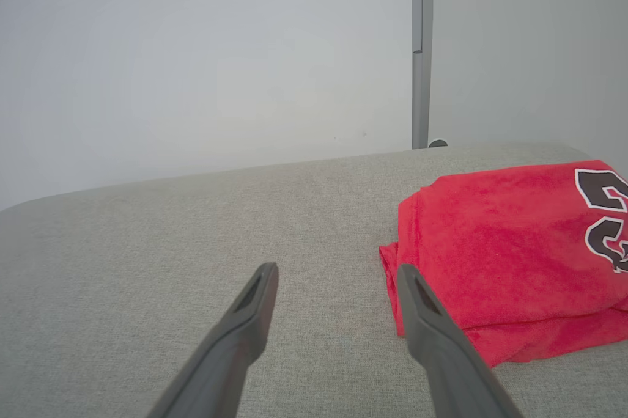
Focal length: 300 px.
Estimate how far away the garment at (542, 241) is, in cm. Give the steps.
Physical span ≈ 14.8 cm
Endpoints: (529, 166), (562, 354)
Span in pixels = √((562 - 529)² + (354 - 166)²) = 191 px
Distance = focal length · physical span / span in pixels = 300 · 14.8 / 191 = 23.2 cm
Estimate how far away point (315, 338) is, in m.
0.233
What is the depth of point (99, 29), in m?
0.533
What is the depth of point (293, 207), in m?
0.364
